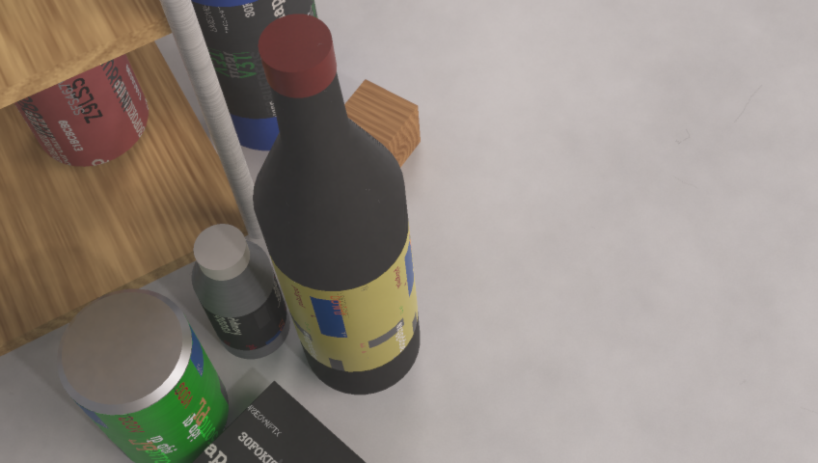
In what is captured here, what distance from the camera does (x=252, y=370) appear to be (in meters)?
0.682

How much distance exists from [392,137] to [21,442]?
0.307 meters

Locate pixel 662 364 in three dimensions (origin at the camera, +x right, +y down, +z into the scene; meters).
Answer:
(0.160, 0.084, 0.670)

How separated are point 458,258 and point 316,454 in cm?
16.9

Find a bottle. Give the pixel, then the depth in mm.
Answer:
[239,292], 614 mm

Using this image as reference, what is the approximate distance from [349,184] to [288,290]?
0.100m

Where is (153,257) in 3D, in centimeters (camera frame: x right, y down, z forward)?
(-17.2, 1.7, 71.1)

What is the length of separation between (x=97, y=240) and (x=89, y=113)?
0.087 m

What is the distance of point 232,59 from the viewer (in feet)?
2.207

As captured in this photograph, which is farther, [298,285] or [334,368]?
[334,368]

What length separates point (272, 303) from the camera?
0.644 m

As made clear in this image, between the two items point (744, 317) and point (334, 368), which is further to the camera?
point (744, 317)

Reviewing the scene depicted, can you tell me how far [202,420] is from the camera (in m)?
0.619

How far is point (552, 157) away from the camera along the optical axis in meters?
0.749

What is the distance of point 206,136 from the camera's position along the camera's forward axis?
757 mm

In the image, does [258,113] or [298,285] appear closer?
[298,285]

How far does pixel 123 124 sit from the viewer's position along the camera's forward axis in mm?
728

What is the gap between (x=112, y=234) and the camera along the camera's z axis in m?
0.722
